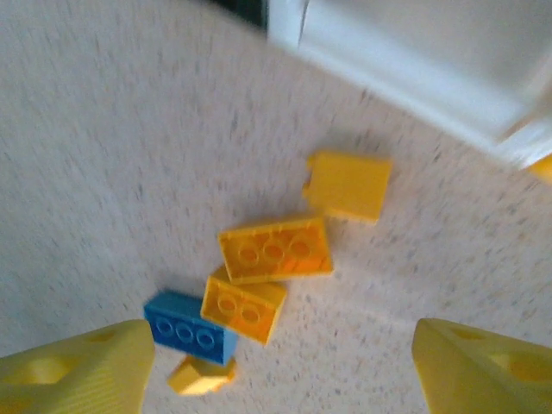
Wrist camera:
- What's the range from the camera to the yellow lego at (247, 310) (inches)?
= 8.2
- Let's figure out how wide the yellow brick at (286, 247) is. Answer in inches.
= 1.3
- What's the blue lego at (178, 328)'s width (inches)?
= 1.5
